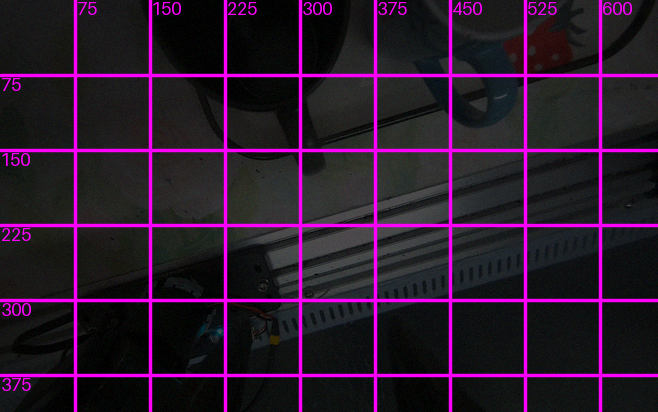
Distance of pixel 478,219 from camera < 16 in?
Yes.
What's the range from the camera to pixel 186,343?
5.4 in.
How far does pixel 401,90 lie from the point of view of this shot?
7.7 in.
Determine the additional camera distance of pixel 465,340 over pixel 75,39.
4.7 in.
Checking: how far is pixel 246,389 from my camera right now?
11.2 in.
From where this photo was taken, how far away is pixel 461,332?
11.3 in.
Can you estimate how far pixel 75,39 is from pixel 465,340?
18.6 in.
